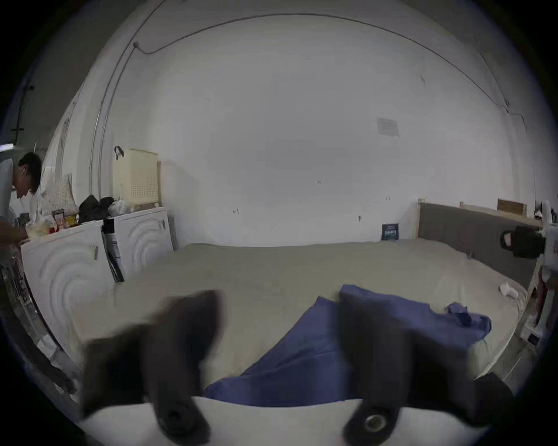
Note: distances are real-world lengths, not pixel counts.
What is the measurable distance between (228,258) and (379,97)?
1797 mm

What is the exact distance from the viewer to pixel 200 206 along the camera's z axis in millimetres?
1290

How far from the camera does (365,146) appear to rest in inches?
43.75

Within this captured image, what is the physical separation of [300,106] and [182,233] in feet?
4.90

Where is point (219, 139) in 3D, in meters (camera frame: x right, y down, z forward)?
(-0.489, -0.691, 1.184)

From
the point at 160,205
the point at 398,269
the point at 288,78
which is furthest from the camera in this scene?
the point at 160,205

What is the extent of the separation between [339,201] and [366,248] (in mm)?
407

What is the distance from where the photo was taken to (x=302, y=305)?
0.52m

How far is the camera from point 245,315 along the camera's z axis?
1.548ft

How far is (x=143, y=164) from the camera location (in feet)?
3.25

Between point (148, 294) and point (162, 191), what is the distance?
1121 millimetres

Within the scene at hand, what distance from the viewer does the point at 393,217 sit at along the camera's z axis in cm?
119.3

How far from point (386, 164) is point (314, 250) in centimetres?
93.1

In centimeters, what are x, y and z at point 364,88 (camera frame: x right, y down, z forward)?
(74.4, -118.6, 100.0)

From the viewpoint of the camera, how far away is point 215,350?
0.33 metres

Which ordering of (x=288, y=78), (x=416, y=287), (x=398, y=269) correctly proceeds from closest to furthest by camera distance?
(x=416, y=287) < (x=398, y=269) < (x=288, y=78)

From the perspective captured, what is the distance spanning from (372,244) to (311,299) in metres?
0.81

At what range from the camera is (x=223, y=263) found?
0.90 metres

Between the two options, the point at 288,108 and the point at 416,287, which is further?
the point at 288,108

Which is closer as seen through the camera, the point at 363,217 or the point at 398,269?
the point at 398,269

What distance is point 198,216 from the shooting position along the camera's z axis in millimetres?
1306

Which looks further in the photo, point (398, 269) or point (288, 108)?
point (288, 108)

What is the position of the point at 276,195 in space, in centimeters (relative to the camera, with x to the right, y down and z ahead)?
(-2.1, -21.1, 123.2)
